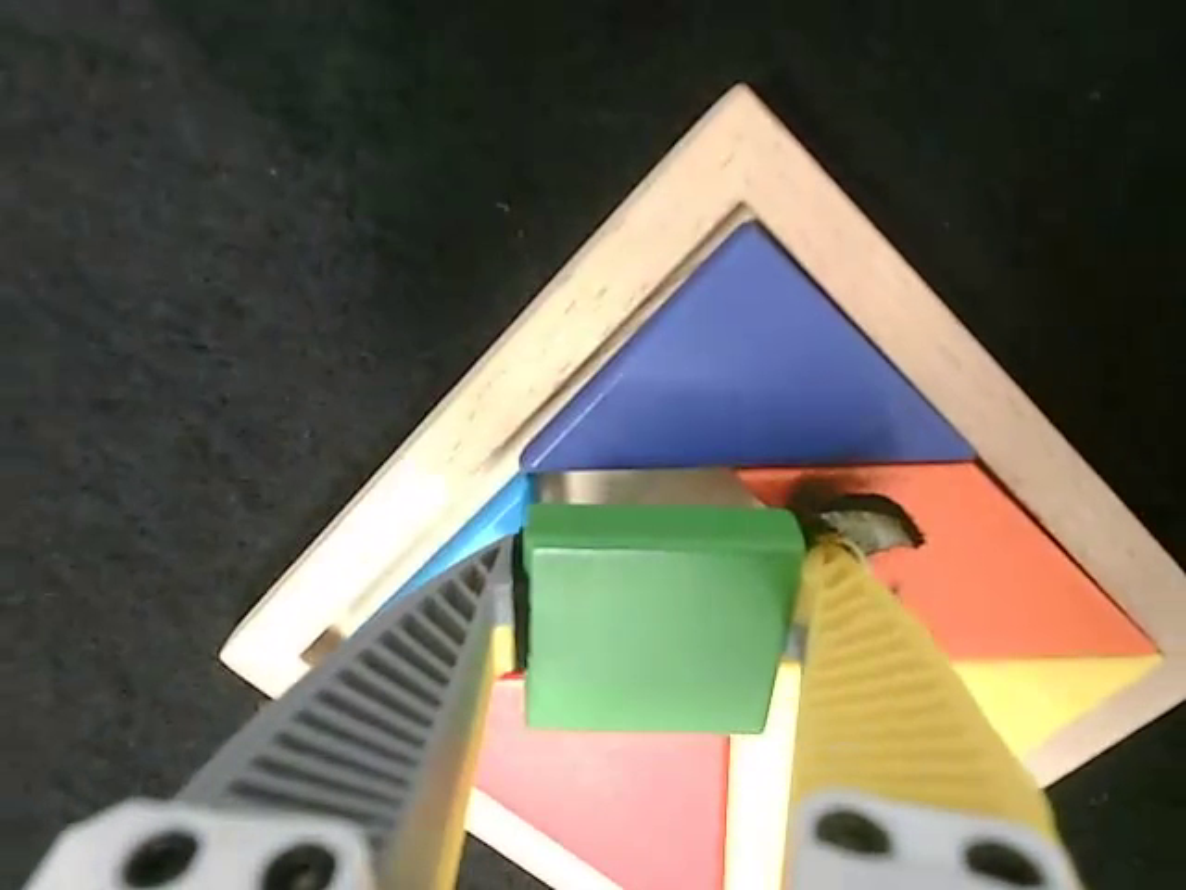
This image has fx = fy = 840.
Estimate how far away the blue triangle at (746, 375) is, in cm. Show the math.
Physical size: about 3.3 cm
Opposite edges: (743, 227), (748, 464)
Size in pixels = sqrt((748 - 743)^2 + (464 - 227)^2) = 237 px
Distance from the camera = focal length * physical size / size in pixels = 840 * 3.3 / 237 = 11.7 cm
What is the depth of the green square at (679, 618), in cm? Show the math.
Physical size: about 3.4 cm
Opposite edges: (530, 616), (788, 621)
Size in pixels = sqrt((788 - 530)^2 + (621 - 616)^2) = 258 px
Distance from the camera = focal length * physical size / size in pixels = 840 * 3.4 / 258 = 11.1 cm
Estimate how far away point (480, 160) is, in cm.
10.9
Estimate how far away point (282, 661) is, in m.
0.140
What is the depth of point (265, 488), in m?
0.131
